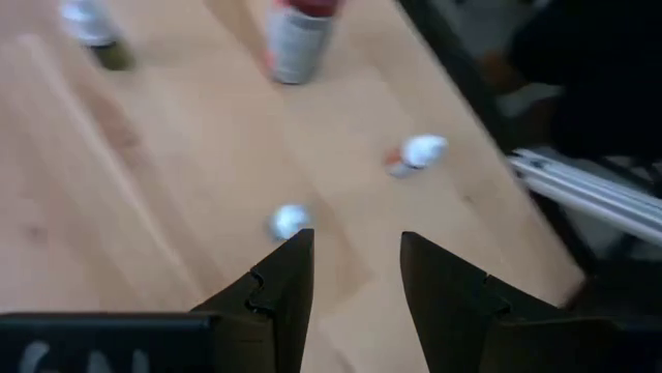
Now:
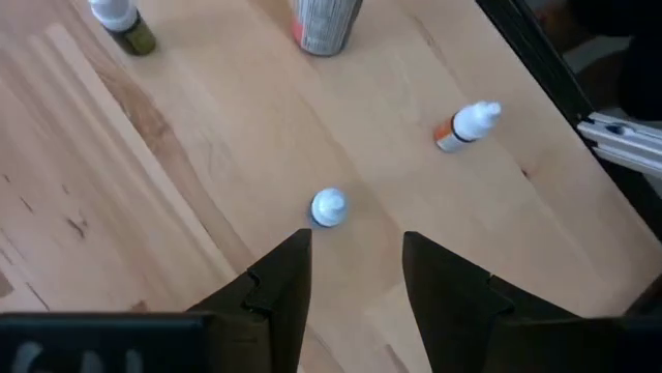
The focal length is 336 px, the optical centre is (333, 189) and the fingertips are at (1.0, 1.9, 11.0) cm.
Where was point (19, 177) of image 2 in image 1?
out of view
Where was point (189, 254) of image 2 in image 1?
[153, 263]
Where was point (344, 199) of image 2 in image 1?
[306, 214]
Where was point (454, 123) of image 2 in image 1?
[403, 152]
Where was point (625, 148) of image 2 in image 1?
[545, 181]
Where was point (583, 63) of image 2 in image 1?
[516, 106]
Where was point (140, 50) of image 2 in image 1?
[116, 65]
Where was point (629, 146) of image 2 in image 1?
[549, 179]
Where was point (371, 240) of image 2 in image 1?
[328, 254]
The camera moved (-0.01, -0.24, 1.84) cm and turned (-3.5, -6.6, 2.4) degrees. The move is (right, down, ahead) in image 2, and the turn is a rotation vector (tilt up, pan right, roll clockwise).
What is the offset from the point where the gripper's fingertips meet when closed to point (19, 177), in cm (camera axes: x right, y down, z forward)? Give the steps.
Same point in image 1: out of view, so can't triangulate
Estimated depth ≈ 17.5 cm
Right of the camera ≈ -16.6 cm
Down from the camera ≈ -0.6 cm
Offset = (right, down, depth) - fingertips = (-16.6, -0.6, 17.5) - (1.0, 1.9, 11.0) = (-17.6, -2.5, 6.5) cm
Between the fingers? no
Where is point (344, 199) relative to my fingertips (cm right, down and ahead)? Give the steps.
Same point in image 1: (306, 214)
Lens distortion: small
Corrected for the turn = (306, 214) rotated by (3.5, 6.6, -2.4) degrees = (345, 194)
Shift in y = 194 - 199 = -5 px, too small to triangulate
Estimated depth ≈ 15.8 cm
Right of the camera = (x - centre x) * depth / focal length = (344 - 333) * 15.8 / 336 = 0.5 cm
Down from the camera = (y - centre y) * depth / focal length = (199 - 189) * 15.8 / 336 = 0.5 cm
Offset = (right, down, depth) - fingertips = (0.5, 0.5, 15.8) - (1.0, 1.9, 11.0) = (-0.5, -1.4, 4.8) cm
Between the fingers? no
